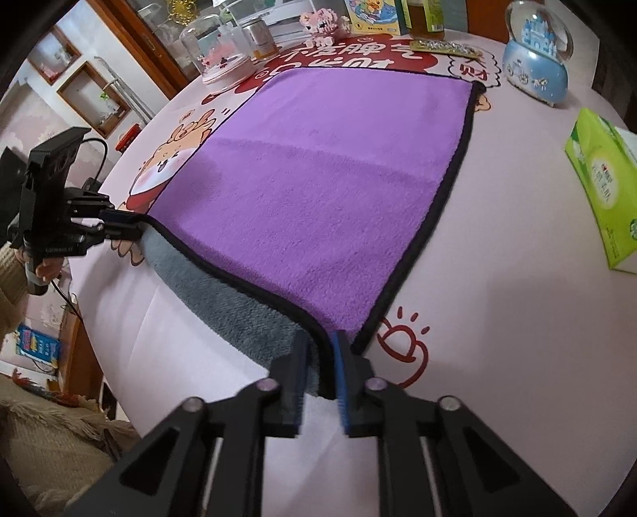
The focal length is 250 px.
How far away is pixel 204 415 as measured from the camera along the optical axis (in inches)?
2.41

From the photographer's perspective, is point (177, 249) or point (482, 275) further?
point (177, 249)

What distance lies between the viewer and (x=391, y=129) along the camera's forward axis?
0.580 feet

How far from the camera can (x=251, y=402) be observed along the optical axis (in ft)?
0.22

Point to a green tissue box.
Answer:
(604,187)

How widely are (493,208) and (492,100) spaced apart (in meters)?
0.17

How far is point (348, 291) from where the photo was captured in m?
0.14

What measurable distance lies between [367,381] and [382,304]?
2.35 inches

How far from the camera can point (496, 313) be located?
0.371ft

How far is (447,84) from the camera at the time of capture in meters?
0.18

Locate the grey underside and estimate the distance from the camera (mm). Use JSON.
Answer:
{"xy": [238, 306], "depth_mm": 140}

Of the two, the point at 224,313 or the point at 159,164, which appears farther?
the point at 159,164

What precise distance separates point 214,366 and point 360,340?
0.10 meters

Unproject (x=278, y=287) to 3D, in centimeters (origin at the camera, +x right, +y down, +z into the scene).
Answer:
(-2.6, 0.9, 15.4)

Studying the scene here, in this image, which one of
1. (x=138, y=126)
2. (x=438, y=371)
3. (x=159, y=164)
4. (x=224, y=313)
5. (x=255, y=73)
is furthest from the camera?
(x=138, y=126)

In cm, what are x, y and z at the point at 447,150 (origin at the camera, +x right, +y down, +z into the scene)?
(10.1, -9.7, 15.5)

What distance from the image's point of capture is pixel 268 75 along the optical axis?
30.9 cm

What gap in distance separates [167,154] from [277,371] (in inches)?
15.21

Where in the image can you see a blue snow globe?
(538, 63)

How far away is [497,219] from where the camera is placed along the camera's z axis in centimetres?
13.0
